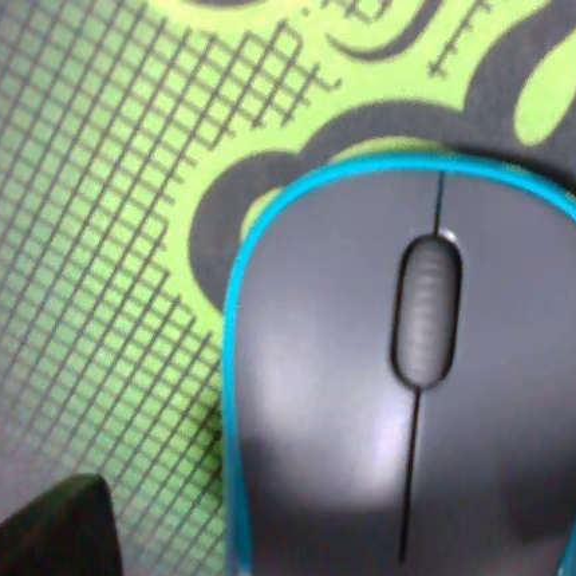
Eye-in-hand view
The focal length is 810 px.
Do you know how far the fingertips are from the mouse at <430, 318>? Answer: About 0.037 m from the mouse at <430, 318>.
